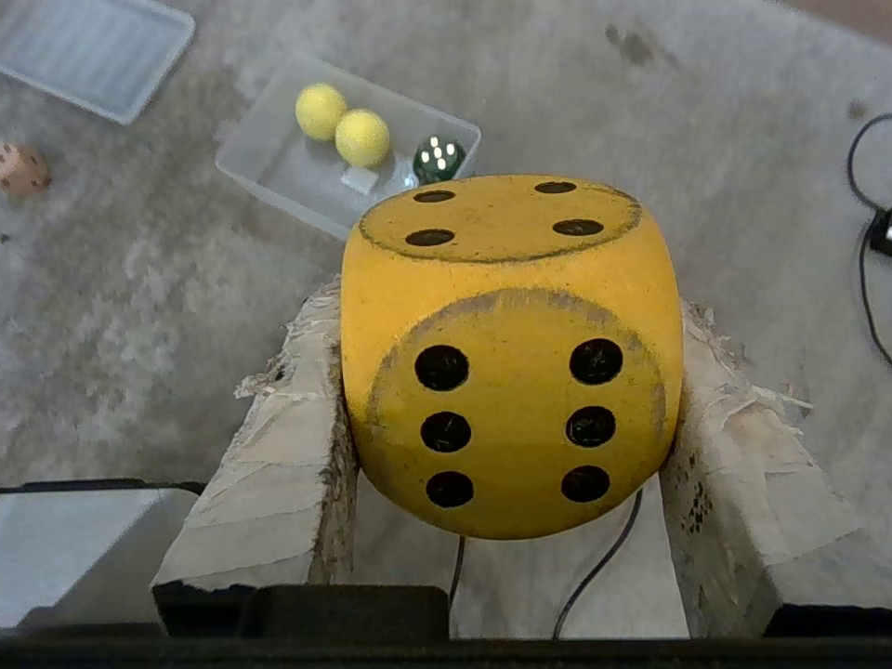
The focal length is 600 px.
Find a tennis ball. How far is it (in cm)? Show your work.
Location: (319, 100)
Edge pixels: (306, 135), (330, 86)
Size in pixels = √((330 − 306)² + (135 − 86)²) = 55 px
True size ≈ 6.6 cm
Distance = focal length × true size ÷ size in pixels = 600 × 6.6 ÷ 55 = 72.0 cm
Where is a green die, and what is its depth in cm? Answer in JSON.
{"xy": [438, 156], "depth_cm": 70.9}
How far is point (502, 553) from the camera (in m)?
0.64
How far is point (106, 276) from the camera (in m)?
0.76
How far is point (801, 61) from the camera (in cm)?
76.7
